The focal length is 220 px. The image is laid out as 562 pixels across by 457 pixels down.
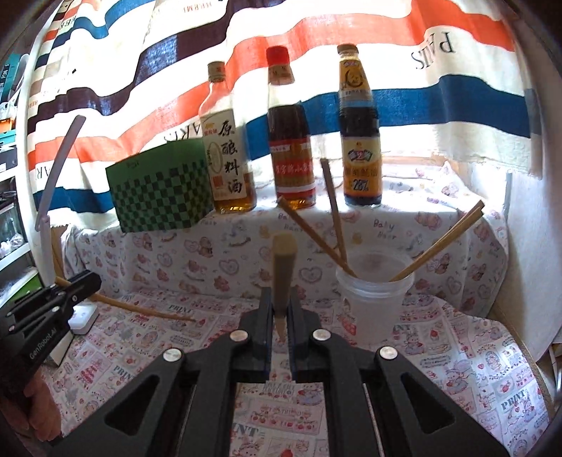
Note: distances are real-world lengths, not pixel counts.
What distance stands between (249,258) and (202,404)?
0.967 ft

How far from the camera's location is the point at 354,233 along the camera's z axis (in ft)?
0.95

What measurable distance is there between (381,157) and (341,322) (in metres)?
0.23

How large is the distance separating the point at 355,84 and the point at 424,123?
14.1cm

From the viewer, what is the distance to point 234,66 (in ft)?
0.91

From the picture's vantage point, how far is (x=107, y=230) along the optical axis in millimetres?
378

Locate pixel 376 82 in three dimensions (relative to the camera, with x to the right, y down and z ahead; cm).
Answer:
(14.7, -22.6, 25.6)

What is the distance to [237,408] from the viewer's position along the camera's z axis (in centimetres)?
16.8

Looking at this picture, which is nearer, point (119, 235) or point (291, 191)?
point (291, 191)

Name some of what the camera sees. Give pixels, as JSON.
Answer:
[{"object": "clear plastic cup", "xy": [373, 292]}]

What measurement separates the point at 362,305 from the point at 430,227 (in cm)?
16.1

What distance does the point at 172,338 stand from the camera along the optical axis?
27.2cm

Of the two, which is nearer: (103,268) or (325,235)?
(325,235)

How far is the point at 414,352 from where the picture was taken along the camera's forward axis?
202 millimetres

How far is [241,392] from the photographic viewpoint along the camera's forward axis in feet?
0.62

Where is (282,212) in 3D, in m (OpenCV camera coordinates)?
(0.003, -0.023, 0.307)

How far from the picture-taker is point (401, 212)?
27.0cm

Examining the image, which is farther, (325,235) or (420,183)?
(420,183)
